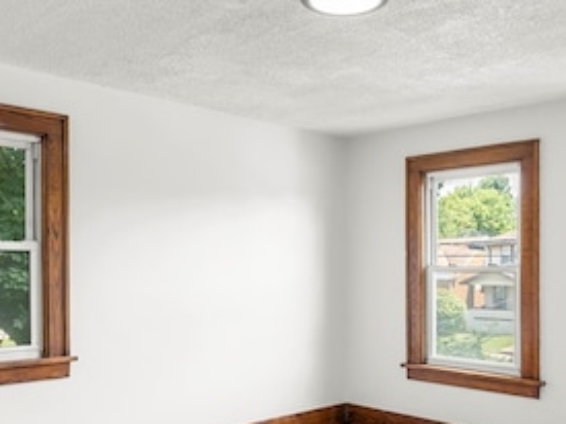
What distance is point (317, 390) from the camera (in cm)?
546

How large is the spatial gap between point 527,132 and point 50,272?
3.17 m

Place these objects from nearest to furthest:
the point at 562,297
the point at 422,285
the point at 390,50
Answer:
the point at 390,50 → the point at 562,297 → the point at 422,285

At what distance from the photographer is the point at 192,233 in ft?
15.3

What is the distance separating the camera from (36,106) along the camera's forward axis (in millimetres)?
3926

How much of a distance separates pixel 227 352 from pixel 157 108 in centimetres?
174

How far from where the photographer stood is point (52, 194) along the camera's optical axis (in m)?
3.94

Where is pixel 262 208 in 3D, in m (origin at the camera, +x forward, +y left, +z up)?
(5.18, 0.15, 0.01)

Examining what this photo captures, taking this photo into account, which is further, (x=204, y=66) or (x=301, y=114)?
(x=301, y=114)

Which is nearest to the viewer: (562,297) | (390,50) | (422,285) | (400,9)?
(400,9)

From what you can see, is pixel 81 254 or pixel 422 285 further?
pixel 422 285

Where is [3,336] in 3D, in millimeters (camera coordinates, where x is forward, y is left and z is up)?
(3788, 1557, -696)

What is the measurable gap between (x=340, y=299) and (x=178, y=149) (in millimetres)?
1970

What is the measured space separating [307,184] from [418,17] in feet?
8.34

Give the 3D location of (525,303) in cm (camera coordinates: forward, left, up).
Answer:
(462, -162, -62)

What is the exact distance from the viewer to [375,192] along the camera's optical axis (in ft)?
18.4

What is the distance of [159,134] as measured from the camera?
4531 millimetres

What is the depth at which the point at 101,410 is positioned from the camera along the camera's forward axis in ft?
13.3

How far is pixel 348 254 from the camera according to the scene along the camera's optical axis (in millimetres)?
5779

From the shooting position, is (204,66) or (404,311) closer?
(204,66)

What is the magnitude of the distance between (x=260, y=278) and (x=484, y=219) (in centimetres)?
168

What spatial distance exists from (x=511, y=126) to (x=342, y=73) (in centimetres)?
149

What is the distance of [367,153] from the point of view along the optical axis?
5.69m
